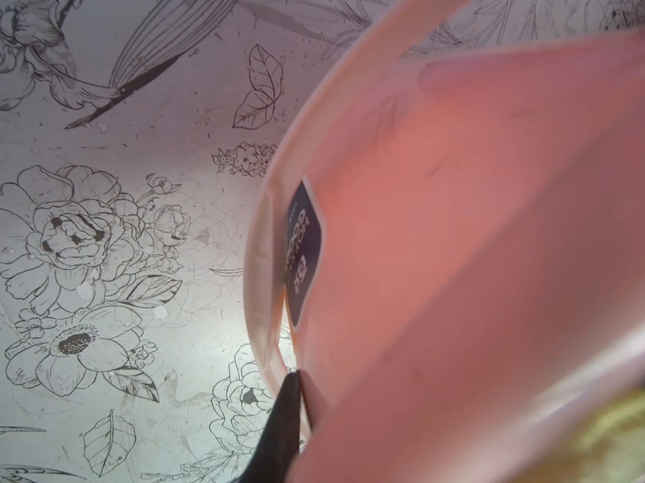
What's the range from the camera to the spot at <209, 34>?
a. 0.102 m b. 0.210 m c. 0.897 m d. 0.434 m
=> b.
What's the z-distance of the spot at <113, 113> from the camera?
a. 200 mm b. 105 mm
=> a.
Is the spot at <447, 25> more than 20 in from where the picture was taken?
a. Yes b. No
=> b.
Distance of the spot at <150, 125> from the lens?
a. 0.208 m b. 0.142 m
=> a.
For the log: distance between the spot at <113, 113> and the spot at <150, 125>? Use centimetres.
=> 2.5 cm.
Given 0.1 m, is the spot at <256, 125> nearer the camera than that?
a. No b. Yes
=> a.
